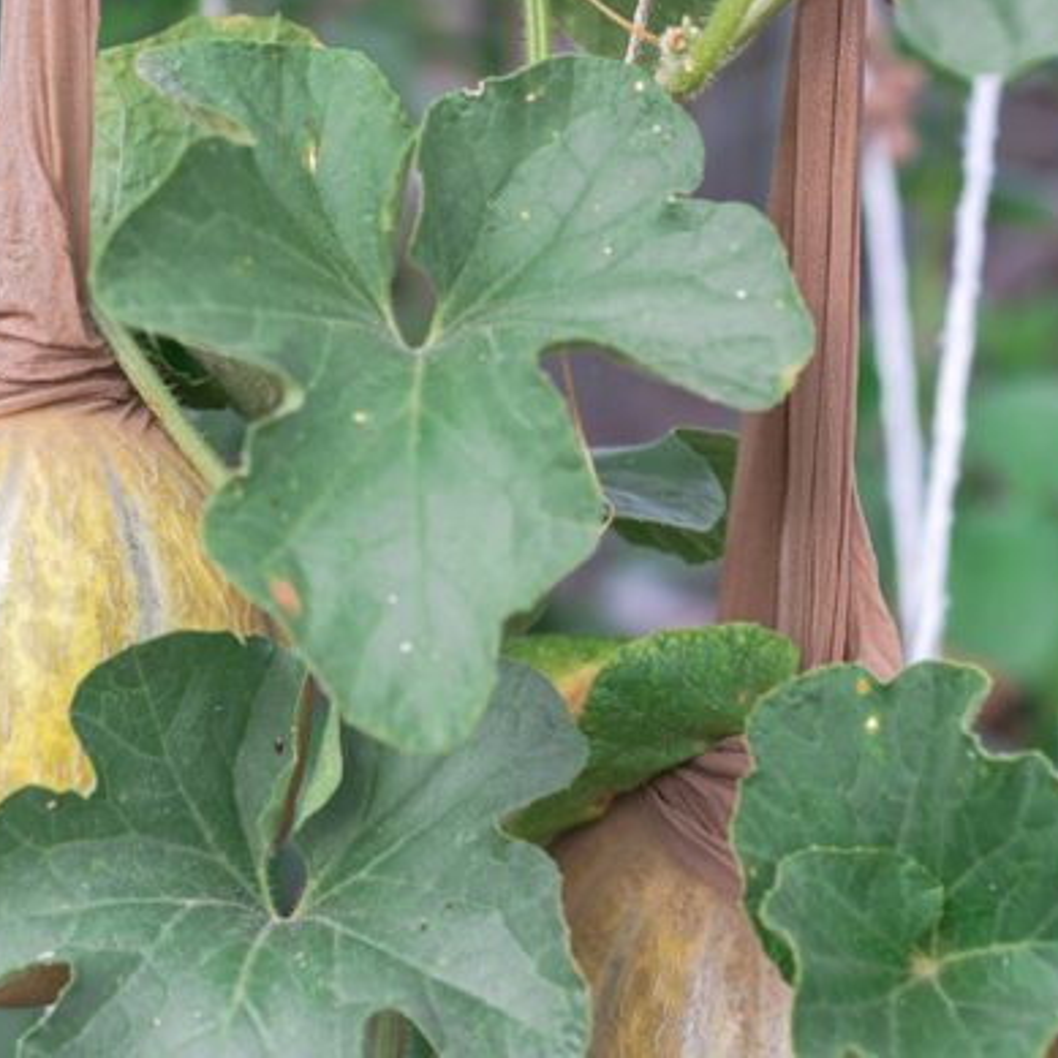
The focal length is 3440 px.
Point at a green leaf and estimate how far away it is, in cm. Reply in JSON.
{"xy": [461, 403], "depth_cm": 73.6}
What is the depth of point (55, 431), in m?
0.818
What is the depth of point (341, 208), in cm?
78.2
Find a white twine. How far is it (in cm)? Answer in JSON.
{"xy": [953, 368], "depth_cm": 102.0}
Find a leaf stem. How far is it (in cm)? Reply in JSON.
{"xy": [161, 401], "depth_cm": 81.9}
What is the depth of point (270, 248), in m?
0.758
